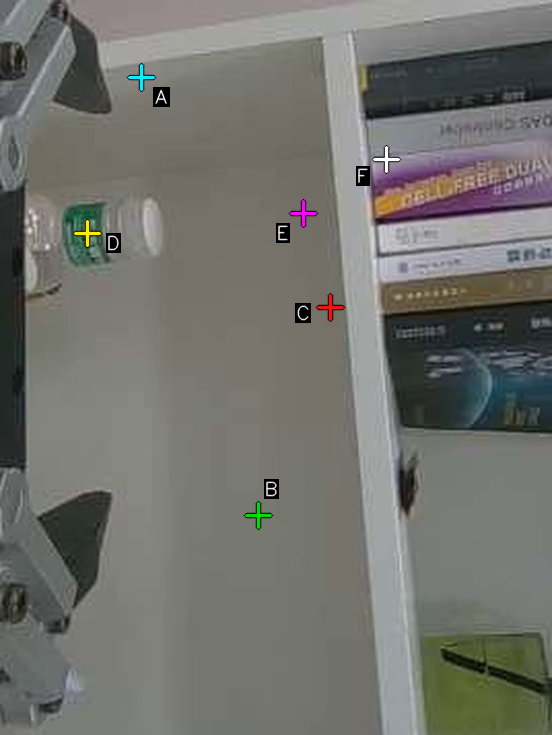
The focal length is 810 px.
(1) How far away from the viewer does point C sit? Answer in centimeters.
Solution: 68.2 cm
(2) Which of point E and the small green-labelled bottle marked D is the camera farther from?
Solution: point E
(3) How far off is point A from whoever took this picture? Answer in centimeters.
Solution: 49.3 cm
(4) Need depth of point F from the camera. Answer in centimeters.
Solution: 50.7 cm
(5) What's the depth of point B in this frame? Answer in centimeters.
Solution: 69.3 cm
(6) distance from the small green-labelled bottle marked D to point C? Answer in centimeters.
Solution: 24.4 cm
